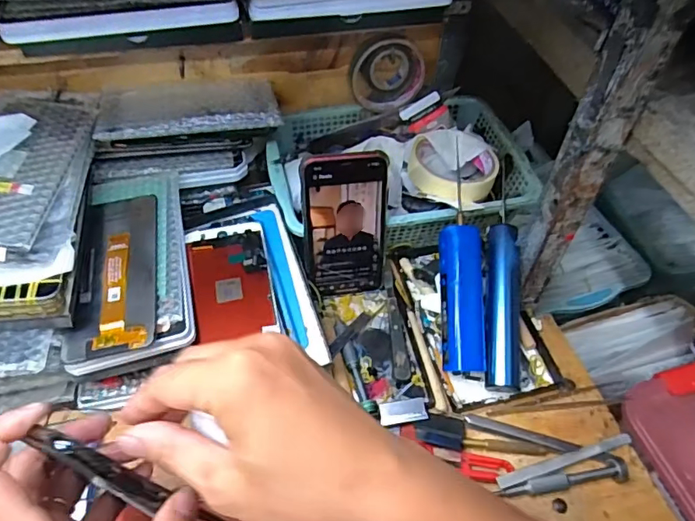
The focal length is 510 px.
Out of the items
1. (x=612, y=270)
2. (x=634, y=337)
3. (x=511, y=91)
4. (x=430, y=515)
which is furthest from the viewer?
(x=511, y=91)

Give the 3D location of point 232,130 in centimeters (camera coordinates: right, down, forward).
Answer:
(-11.1, -12.5, 49.5)

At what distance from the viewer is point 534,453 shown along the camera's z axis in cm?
42.2

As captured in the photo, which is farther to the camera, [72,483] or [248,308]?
[248,308]

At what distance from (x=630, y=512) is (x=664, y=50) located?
33.5 cm

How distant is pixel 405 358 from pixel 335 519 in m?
0.258

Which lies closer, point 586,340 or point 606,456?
point 606,456

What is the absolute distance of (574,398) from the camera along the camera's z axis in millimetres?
452

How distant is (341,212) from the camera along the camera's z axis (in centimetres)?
46.1

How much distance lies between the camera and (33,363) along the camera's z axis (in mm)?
368

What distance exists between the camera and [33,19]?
390 millimetres

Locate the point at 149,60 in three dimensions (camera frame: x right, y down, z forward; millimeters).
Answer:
(-201, -203, 523)

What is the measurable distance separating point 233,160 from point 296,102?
11.4 cm

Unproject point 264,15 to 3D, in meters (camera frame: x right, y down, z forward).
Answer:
(-0.069, -0.203, 0.427)

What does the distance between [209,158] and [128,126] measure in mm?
80

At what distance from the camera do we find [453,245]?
0.465 meters

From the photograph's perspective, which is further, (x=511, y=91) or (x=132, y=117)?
(x=511, y=91)

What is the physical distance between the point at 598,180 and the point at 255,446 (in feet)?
1.073

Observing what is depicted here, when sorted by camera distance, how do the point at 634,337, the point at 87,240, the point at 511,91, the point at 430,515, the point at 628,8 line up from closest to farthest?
the point at 430,515 < the point at 628,8 < the point at 87,240 < the point at 634,337 < the point at 511,91

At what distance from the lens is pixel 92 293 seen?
1.377 feet

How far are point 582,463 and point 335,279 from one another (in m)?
0.266

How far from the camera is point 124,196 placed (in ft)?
1.598

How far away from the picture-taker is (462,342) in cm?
44.8
